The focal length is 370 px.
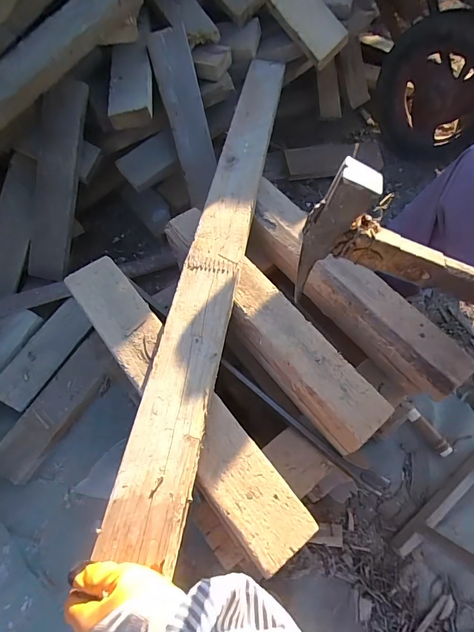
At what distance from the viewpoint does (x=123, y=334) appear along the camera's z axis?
568mm

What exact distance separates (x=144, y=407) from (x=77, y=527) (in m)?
0.423

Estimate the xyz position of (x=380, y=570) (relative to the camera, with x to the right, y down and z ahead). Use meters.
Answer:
(0.269, 0.477, 0.686)

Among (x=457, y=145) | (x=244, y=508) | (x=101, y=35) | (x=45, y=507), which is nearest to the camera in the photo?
(x=244, y=508)

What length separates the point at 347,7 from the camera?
2.940 feet

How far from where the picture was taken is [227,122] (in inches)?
36.73

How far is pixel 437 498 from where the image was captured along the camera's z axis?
74.4 centimetres

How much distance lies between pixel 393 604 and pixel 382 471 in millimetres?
226

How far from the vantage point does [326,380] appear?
0.547 m

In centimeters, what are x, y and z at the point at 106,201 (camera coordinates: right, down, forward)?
(-35.8, -31.5, 100.4)

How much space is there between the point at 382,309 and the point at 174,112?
0.614 metres

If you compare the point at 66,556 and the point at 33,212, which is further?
the point at 33,212

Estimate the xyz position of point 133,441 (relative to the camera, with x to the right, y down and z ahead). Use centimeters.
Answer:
(-12.7, 15.5, 45.0)

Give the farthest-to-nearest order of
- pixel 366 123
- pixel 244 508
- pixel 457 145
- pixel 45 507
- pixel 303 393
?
pixel 366 123, pixel 457 145, pixel 45 507, pixel 303 393, pixel 244 508

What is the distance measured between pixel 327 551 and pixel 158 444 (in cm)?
47.0

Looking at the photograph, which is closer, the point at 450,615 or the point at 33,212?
the point at 450,615

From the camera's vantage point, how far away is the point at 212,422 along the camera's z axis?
20.16 inches

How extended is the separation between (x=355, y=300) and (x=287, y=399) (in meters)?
0.202

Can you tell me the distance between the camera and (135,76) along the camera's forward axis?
0.735 meters

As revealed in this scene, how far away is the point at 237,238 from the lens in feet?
2.001

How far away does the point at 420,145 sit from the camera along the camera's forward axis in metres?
1.201

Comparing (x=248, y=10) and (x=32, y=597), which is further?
(x=248, y=10)

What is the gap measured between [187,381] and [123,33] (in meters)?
0.649
